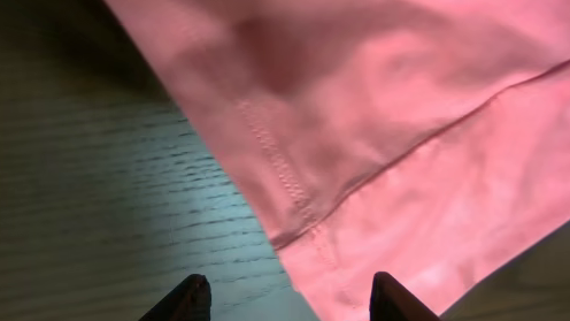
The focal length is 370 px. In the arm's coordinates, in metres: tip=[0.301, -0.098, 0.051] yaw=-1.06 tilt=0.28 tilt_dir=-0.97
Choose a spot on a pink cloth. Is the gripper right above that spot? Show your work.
Pink cloth: pixel (408, 85)
Spot straight below the gripper: (239, 184)
Error right in the image ≈ 0.067 m
Error up in the image ≈ 0.036 m
Image right, in the arm's axes = (cos(yaw), sin(yaw)) = (cos(-1.06), sin(-1.06)) = (0.489, -0.872)
Image up, in the arm's axes = (-sin(yaw), cos(yaw)) = (0.872, 0.489)
Move = error right · image right + error up · image up = 0.067 · (0.489, -0.872) + 0.036 · (0.872, 0.489) = (0.064, -0.041) m
Goal = tip + move = (0.301, -0.098) + (0.064, -0.041) = (0.365, -0.139) m
Distance to move = √(0.064² + (-0.041)²) = 0.076 m
Lined up (within 0.02 m)? 0.076 ≥ 0.02, so no
